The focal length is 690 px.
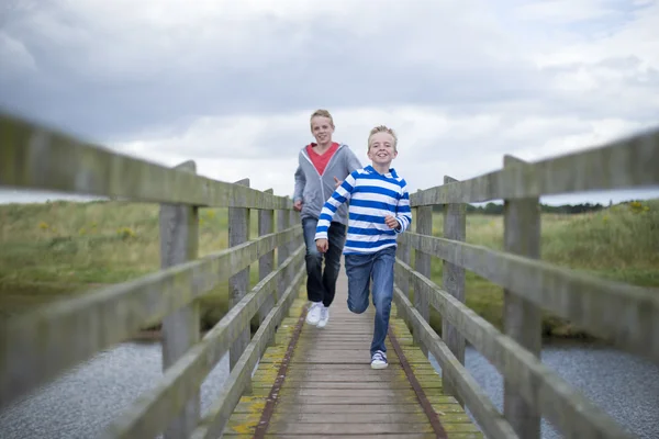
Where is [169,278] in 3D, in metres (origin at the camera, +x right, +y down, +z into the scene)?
(-0.58, 0.21, 2.52)

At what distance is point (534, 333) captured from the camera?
295 cm

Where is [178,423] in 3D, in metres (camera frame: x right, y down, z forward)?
(-0.63, 0.85, 2.90)

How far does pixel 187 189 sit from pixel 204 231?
28.6m

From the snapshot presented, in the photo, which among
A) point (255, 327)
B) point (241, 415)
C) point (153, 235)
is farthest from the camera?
point (153, 235)

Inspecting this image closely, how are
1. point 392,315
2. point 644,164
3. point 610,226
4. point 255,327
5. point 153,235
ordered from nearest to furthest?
point 644,164
point 392,315
point 255,327
point 610,226
point 153,235

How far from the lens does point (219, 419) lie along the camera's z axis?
3.46 metres

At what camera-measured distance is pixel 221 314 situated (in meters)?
18.6

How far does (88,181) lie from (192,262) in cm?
107

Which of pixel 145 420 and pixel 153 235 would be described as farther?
pixel 153 235

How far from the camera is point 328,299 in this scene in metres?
6.85

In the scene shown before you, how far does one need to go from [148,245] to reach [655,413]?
19215mm

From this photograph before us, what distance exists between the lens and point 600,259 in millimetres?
22625

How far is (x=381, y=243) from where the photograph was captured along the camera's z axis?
16.8 feet

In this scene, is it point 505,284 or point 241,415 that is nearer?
point 505,284

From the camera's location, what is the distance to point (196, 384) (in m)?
2.91

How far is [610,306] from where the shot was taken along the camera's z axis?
2.00 meters

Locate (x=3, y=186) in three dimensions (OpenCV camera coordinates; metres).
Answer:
(-0.72, -0.07, 1.53)

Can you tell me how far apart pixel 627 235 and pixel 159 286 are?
23.4 m

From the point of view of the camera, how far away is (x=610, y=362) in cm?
2075

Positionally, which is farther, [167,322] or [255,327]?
[255,327]

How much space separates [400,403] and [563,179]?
8.03 ft

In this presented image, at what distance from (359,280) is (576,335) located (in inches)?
713
